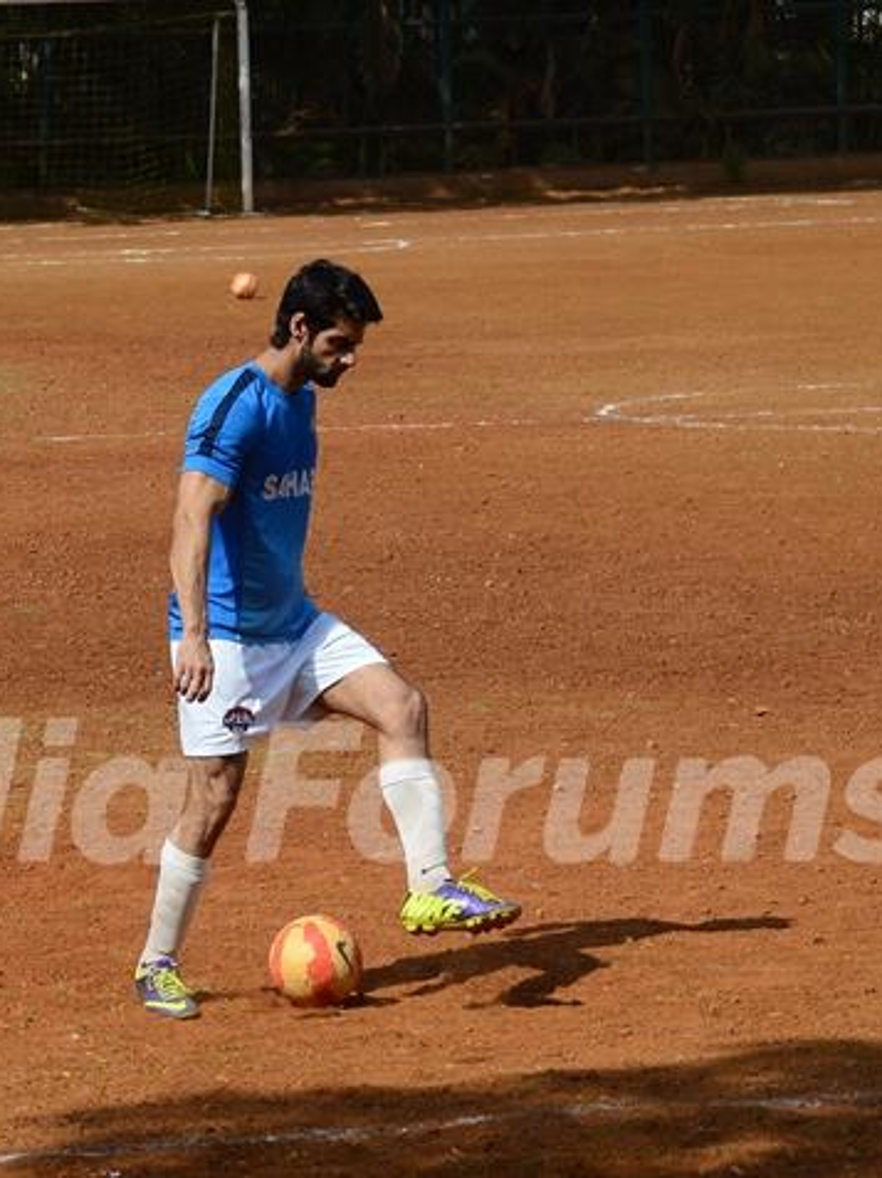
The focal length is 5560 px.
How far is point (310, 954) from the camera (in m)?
17.000
